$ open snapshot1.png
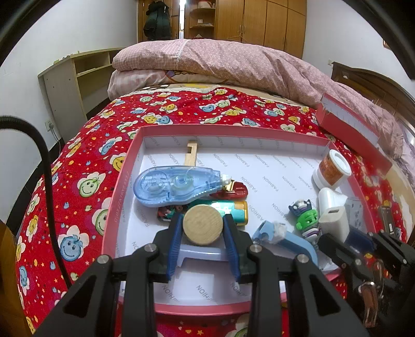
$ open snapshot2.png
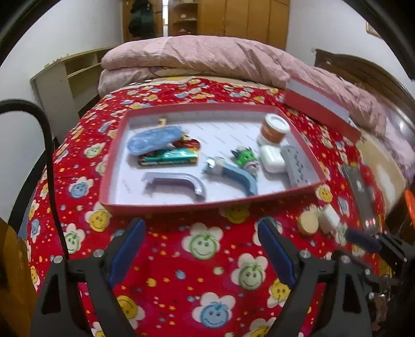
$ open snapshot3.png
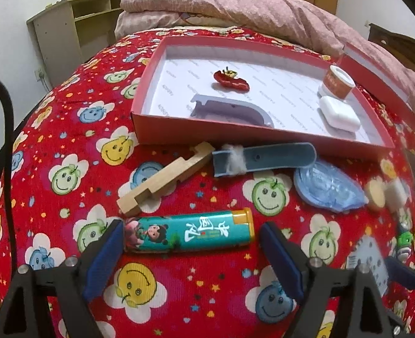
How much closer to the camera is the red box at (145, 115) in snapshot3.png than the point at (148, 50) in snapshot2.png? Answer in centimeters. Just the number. 39.4
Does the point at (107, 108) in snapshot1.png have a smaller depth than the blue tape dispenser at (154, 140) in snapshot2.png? No
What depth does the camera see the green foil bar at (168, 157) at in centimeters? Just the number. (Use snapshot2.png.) 19.8
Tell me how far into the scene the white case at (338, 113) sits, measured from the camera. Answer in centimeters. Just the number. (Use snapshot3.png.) 16.4
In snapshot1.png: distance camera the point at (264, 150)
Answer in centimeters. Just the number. 19.8
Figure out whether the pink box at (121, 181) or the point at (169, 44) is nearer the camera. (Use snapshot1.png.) pink box at (121, 181)
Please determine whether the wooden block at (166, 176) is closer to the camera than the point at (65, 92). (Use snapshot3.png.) Yes
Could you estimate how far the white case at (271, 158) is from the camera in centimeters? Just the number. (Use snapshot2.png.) 19.4
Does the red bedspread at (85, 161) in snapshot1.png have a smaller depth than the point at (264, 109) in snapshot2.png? Yes
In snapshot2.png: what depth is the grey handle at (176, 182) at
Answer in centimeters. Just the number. 17.8
